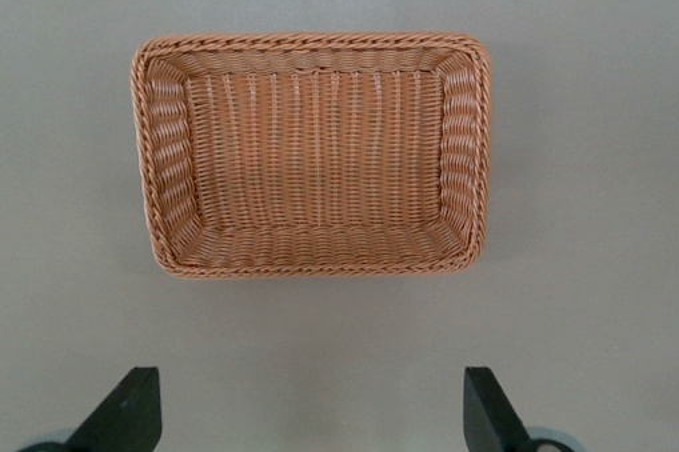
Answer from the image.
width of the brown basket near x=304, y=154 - 0.241m
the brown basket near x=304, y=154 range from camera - 0.568m
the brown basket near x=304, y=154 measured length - 0.343m
